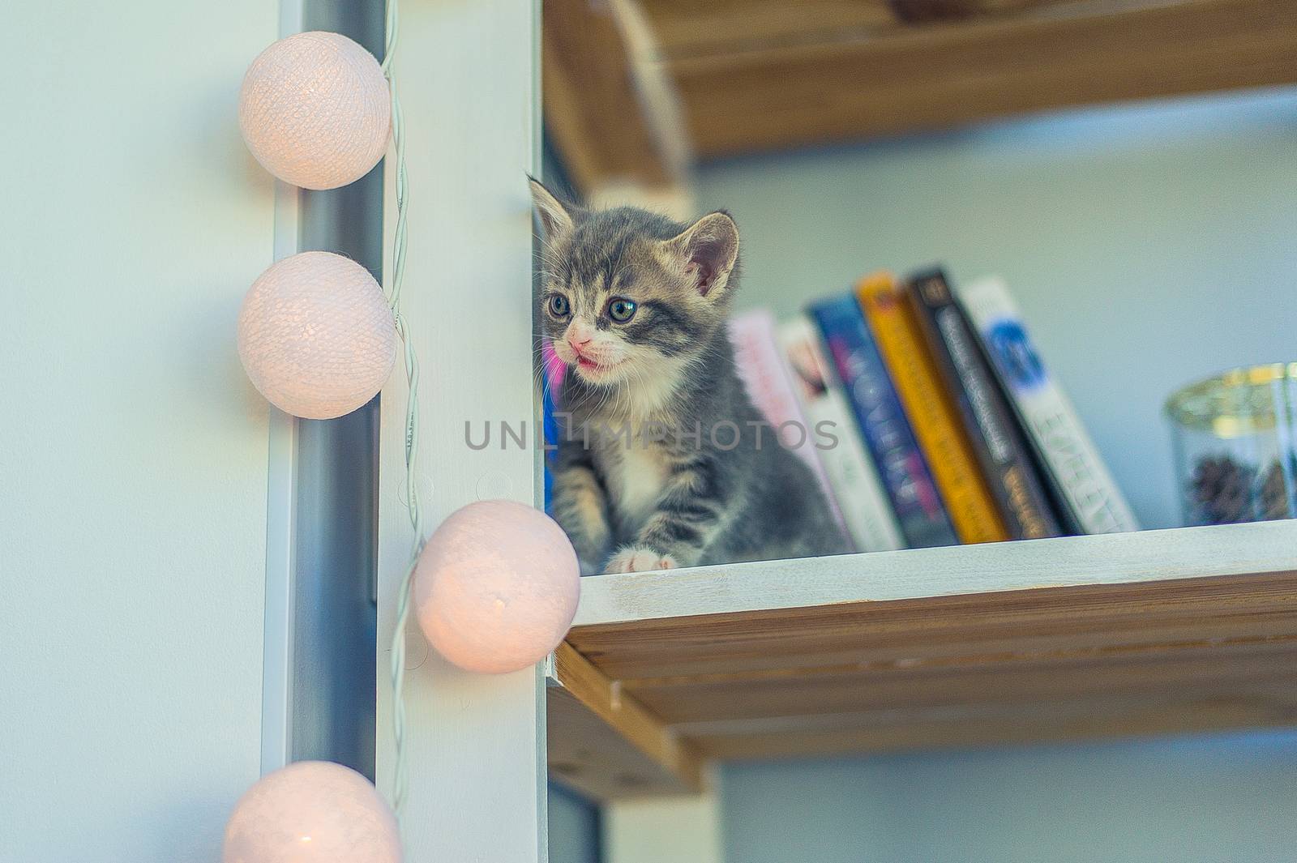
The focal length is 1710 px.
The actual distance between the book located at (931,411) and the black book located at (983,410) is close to 3.7 cm.
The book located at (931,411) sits 111.5 cm from the camera.
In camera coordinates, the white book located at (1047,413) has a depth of 110.0 cm.
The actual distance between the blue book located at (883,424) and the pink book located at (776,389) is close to 7.9 cm.
